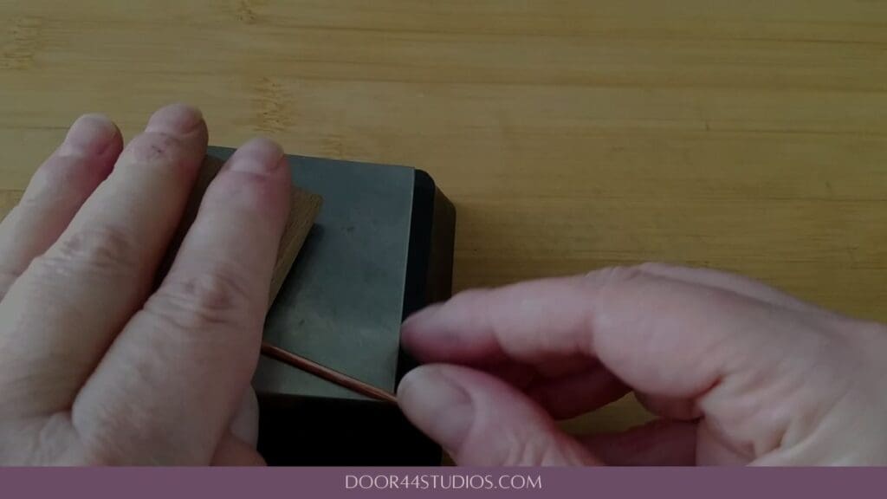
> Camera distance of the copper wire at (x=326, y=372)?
32.1 cm
